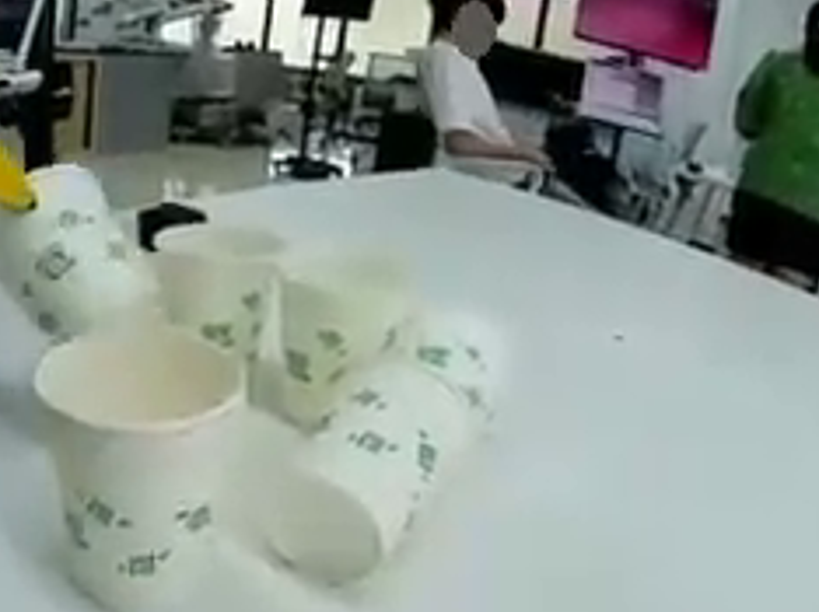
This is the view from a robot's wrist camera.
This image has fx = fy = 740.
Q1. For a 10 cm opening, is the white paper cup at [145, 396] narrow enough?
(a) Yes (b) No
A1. a

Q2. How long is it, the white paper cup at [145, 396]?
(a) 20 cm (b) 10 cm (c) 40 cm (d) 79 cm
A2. b

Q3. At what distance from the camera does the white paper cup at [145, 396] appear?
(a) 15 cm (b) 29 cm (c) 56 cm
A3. b

